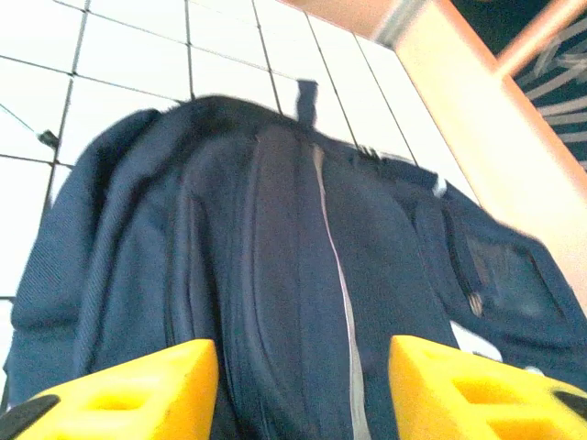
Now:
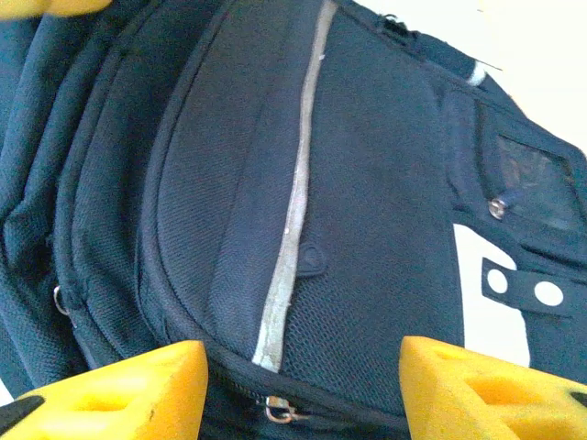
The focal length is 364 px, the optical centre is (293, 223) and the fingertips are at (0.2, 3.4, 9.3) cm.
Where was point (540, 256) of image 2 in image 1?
[521, 343]
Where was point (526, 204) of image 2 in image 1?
[500, 297]
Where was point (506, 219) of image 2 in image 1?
[485, 313]
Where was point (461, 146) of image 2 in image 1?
[436, 253]
